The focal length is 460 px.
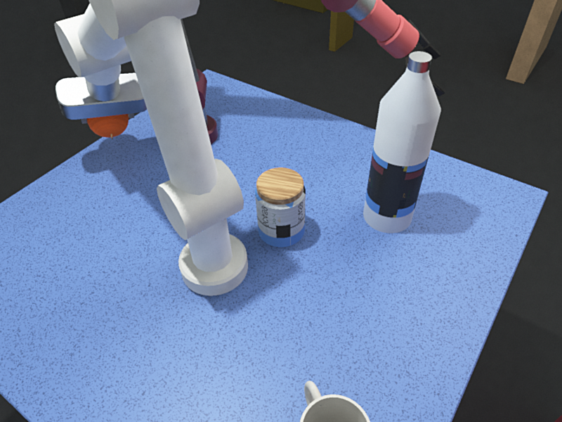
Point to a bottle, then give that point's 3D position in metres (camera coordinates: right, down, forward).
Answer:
[402, 147], at (0.179, -0.094, 0.680)

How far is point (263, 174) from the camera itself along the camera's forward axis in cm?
75.3

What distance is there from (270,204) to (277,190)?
24 mm

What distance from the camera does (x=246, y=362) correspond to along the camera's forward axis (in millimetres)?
653

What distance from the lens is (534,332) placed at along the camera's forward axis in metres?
1.509

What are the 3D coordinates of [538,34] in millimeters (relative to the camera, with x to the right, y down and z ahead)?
(1322, -903, 2363)

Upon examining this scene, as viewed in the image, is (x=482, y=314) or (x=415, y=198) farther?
(x=415, y=198)

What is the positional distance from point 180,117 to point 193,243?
8.36 inches

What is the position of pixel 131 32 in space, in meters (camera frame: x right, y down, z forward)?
(-0.153, -0.182, 0.471)

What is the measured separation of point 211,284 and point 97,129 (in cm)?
42.6

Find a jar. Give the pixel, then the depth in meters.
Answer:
(280, 207), 0.724 meters

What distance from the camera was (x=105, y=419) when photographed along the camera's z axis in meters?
0.603

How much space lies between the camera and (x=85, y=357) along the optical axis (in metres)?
0.664

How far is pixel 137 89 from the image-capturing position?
0.850 meters

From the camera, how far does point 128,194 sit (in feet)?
2.953

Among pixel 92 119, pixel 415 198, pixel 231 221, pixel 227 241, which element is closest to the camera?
pixel 227 241

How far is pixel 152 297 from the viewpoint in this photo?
0.733 meters

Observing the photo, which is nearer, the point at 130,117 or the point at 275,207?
the point at 275,207

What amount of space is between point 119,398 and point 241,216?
14.30 inches

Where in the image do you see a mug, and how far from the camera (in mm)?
(330, 407), 536 mm
